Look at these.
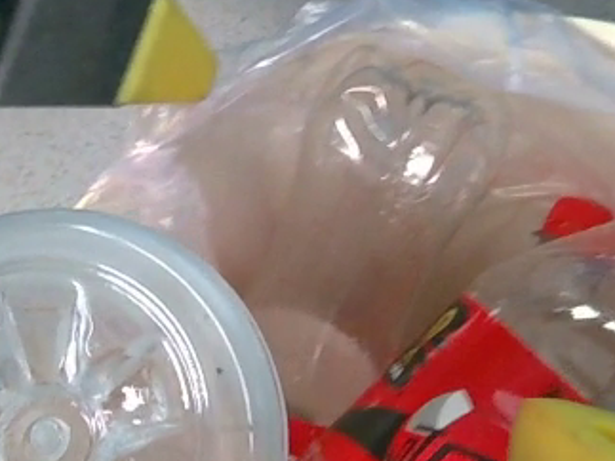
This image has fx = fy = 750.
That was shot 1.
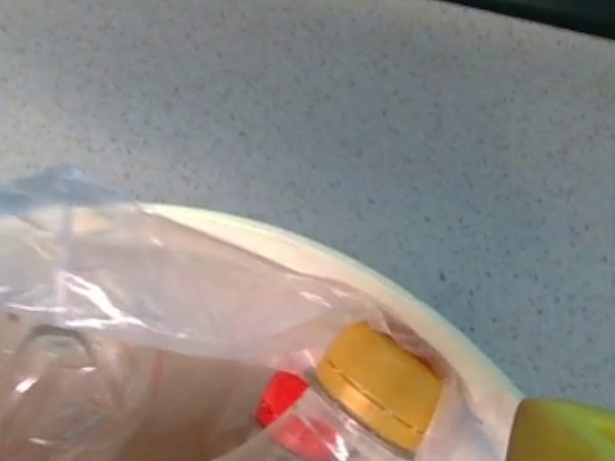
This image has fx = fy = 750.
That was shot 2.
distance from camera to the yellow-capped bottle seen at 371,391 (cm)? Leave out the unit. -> 17.9
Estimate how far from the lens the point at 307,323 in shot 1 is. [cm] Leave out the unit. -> 26.2
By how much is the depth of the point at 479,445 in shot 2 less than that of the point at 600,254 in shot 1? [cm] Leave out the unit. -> 6.5
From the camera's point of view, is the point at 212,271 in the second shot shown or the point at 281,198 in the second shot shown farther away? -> point at 281,198 in the second shot shown
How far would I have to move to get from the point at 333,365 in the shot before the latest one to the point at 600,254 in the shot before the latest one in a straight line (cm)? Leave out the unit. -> 9.1
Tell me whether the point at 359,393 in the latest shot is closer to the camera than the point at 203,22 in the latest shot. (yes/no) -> Yes.
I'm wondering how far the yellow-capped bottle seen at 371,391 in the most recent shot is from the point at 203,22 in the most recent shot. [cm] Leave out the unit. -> 49.0
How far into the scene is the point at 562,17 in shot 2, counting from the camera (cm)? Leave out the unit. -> 55.9
